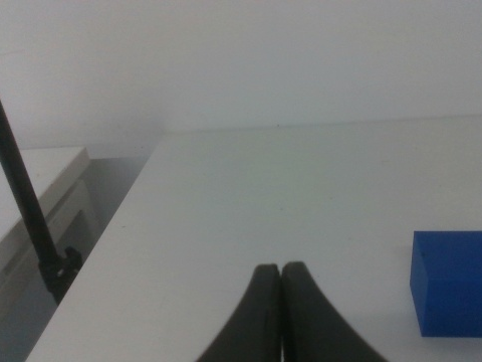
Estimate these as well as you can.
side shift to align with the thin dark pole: left by 9.4 inches
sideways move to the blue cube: right by 4.4 inches
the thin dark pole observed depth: 16.2 inches
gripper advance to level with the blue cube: 5.4 inches
